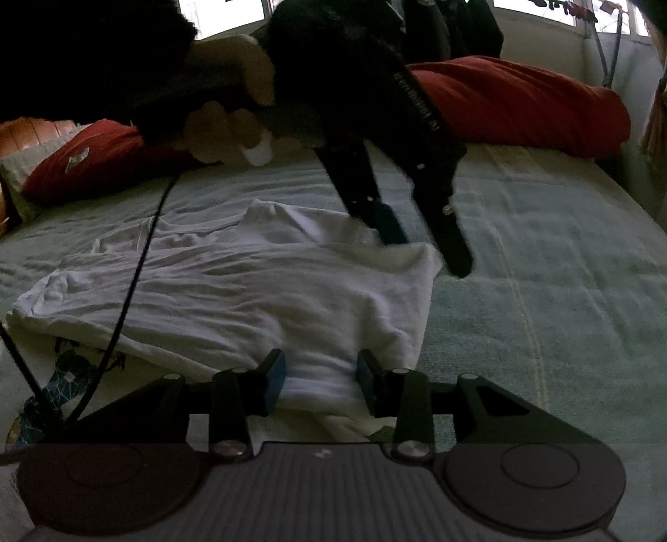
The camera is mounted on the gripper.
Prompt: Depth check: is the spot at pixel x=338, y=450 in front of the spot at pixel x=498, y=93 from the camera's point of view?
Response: yep

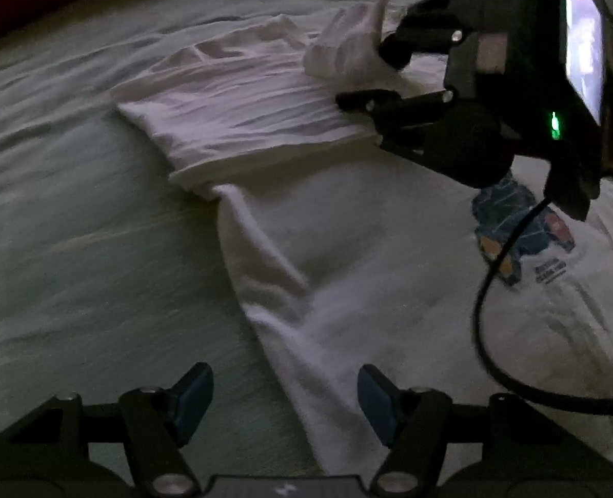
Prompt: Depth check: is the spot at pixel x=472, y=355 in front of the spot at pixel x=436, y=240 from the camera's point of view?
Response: yep

